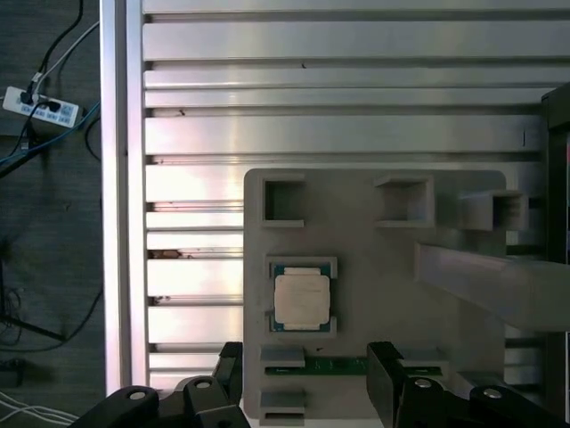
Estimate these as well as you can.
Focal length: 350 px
- depth from camera for the cpu at (302, 299)
(in inches) Answer in a sentence.
- It's roughly 10.9 in from the lens.
- In three-dimensional space, how far apart are pixel (483, 347) and the cpu at (302, 299)? (in inches) Answer in a sentence.
- That's roughly 6.3 in.
- Can you tell if pixel (101, 281) is more than 30 in away from the camera? Return a boolean.
- true
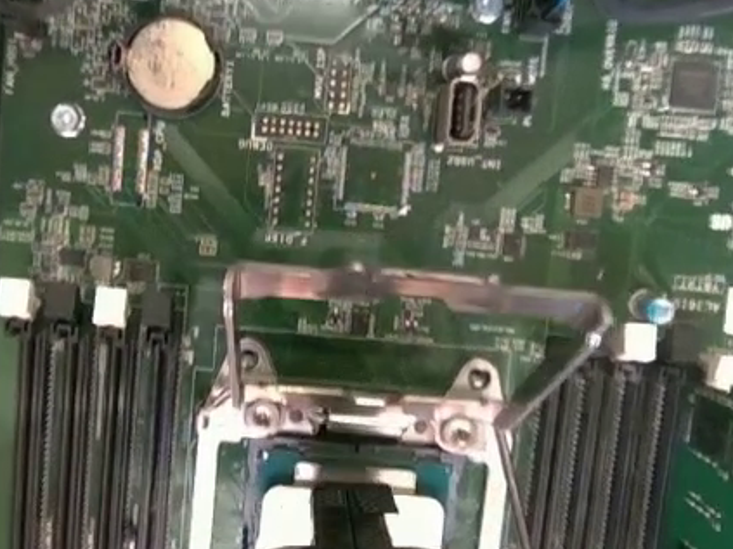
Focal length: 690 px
- depth from camera for the metal bracket at (415, 283)
(in inches) Answer in a sentence.
- It's roughly 6.6 in from the lens.
- In three-dimensional space, how far apart are the metal bracket at (415, 283) and pixel (368, 78)? (in inches) Answer in a sentence.
- That's roughly 2.0 in.
- Can you tell if pixel (716, 16) is more than 4 in away from the camera? Return a boolean.
- true
